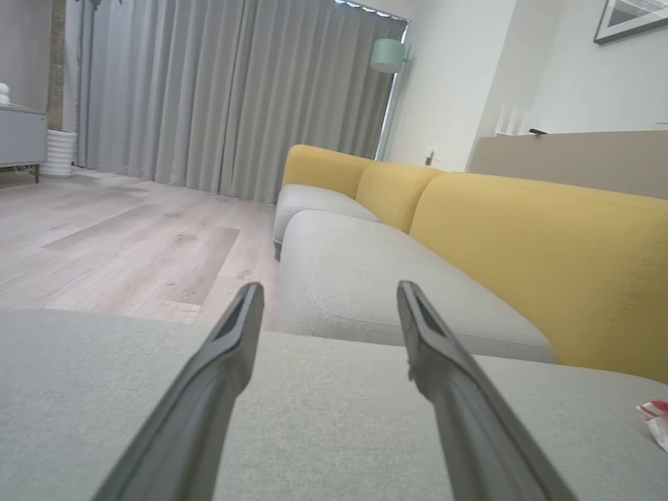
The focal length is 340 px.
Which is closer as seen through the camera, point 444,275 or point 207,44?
point 444,275

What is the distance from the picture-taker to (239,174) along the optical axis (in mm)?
3543

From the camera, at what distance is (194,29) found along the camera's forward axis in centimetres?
315.3

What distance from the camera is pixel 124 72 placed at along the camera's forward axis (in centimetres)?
313.7

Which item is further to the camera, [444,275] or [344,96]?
[344,96]

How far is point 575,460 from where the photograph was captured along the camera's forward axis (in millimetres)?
294

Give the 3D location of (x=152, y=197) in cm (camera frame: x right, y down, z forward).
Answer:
(-146.1, -43.0, 271.7)

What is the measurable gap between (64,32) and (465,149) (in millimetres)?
2983

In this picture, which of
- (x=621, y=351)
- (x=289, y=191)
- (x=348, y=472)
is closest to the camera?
(x=348, y=472)

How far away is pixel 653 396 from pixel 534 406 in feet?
0.941

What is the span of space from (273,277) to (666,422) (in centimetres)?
143.3

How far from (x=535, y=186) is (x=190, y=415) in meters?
1.168

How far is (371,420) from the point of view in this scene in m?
0.293

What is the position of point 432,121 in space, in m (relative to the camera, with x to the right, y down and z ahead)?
(0.701, -0.921, 2.471)

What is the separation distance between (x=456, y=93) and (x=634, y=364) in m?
1.948

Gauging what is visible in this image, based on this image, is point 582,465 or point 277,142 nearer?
point 582,465

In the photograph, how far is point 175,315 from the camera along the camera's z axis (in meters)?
1.098

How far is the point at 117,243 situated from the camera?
62.01 inches

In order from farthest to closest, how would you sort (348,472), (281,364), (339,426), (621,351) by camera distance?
(621,351) > (281,364) > (339,426) > (348,472)

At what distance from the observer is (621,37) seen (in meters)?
1.391

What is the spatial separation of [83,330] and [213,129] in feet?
11.263

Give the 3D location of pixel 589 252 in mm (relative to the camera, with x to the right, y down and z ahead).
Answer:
(561, 5, 743)

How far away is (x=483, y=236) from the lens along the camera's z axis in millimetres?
1124
